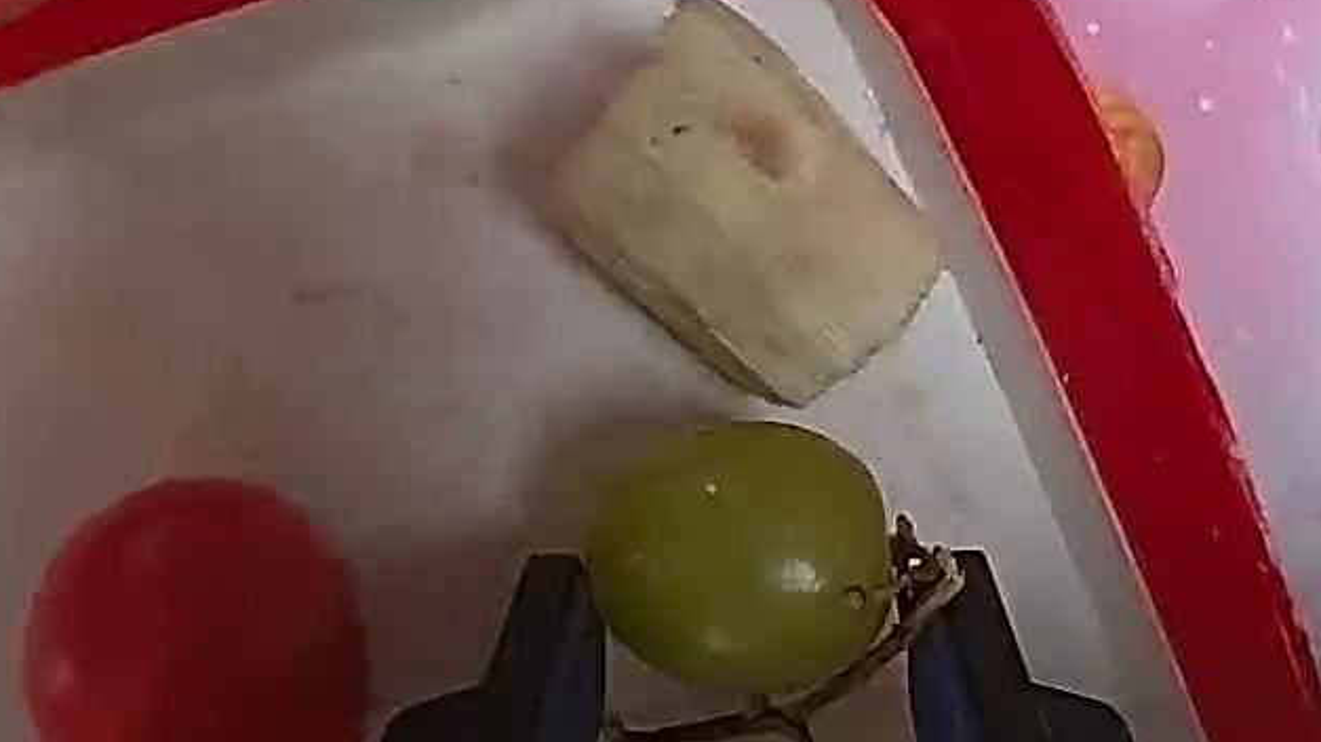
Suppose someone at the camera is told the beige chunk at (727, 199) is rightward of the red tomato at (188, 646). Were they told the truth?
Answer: yes
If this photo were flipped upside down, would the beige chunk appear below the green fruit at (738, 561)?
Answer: yes
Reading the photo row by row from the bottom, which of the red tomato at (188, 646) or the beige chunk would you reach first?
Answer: the red tomato
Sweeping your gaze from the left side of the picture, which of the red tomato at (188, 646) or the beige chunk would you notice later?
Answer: the beige chunk
